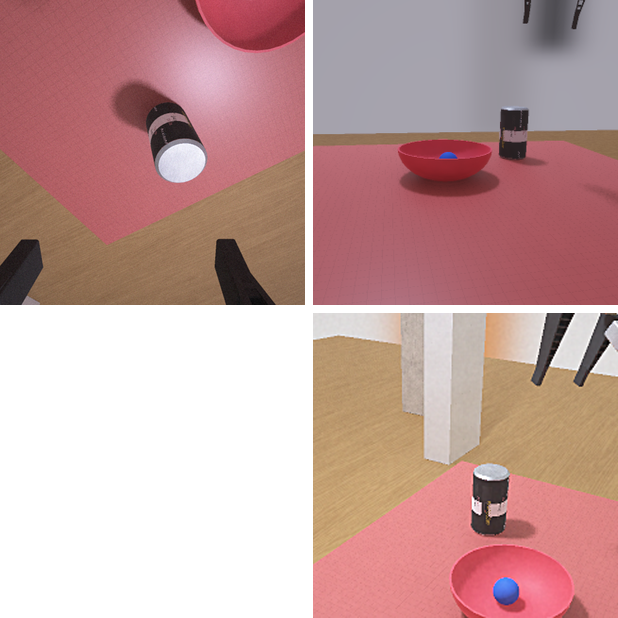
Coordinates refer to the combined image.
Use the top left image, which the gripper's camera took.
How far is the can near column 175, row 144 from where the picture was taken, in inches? approximately 11.8 inches
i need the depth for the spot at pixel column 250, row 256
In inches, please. approximately 70.4 inches
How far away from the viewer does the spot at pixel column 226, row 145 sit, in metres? approximately 0.457 metres
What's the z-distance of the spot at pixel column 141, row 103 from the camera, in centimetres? approximately 39.6 centimetres
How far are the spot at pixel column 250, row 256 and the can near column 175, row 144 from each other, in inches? approximately 70.2 inches
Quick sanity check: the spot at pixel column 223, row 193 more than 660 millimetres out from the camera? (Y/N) Y
